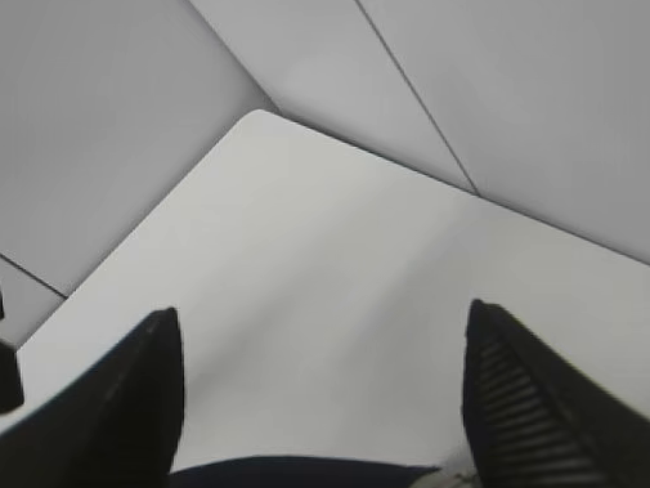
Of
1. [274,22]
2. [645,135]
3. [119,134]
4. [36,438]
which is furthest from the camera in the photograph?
[119,134]

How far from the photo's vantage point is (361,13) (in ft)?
1.301

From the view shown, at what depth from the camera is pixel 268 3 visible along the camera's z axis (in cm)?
51.5

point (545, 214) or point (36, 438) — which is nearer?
point (36, 438)

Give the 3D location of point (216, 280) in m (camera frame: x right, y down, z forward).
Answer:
(-0.107, 0.035, 0.626)

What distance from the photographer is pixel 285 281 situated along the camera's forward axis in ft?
1.851

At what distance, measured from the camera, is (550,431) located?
0.083 m

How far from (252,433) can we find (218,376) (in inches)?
3.01

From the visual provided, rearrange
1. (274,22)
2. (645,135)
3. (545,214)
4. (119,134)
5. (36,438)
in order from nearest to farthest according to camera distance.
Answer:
(36,438)
(645,135)
(545,214)
(274,22)
(119,134)

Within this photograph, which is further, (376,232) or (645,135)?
(376,232)

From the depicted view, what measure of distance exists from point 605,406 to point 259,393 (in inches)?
17.23

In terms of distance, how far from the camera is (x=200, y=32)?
74.9 cm

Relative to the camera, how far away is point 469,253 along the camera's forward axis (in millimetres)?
461

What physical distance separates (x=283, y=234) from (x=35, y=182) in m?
0.308

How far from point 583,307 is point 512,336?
1.020ft

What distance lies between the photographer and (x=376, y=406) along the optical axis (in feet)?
1.405

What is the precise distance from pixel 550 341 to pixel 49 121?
57.1 centimetres

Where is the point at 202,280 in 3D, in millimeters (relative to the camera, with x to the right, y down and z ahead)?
(-124, 36, 641)

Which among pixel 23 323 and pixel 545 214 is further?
pixel 23 323

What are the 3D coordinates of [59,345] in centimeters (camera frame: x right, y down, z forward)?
(-30.0, 11.5, 72.6)

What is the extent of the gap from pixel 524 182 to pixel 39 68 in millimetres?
524

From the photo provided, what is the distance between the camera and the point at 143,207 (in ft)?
2.593

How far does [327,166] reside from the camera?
24.80 inches
